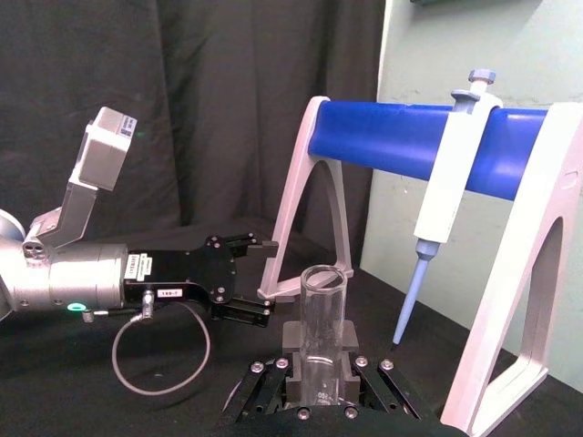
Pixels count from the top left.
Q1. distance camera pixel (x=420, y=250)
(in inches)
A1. 11.7

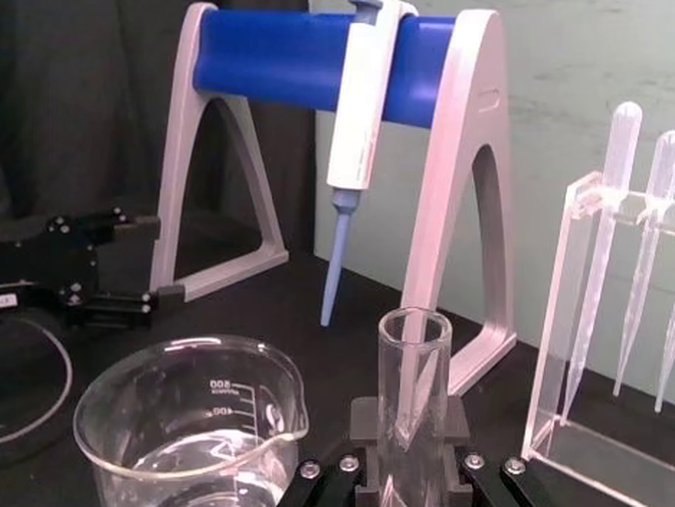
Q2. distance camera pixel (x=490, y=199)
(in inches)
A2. 16.0

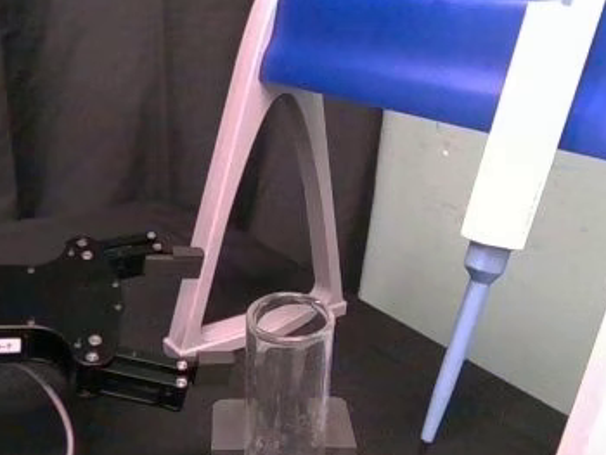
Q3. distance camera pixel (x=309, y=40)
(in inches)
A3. 17.1

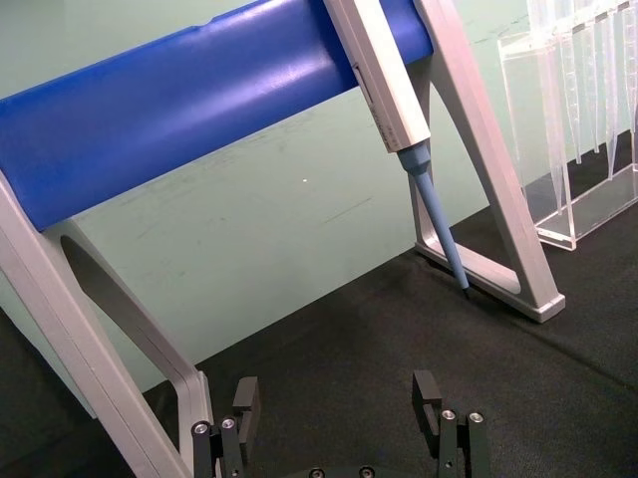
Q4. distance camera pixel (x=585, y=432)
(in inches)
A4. 8.8

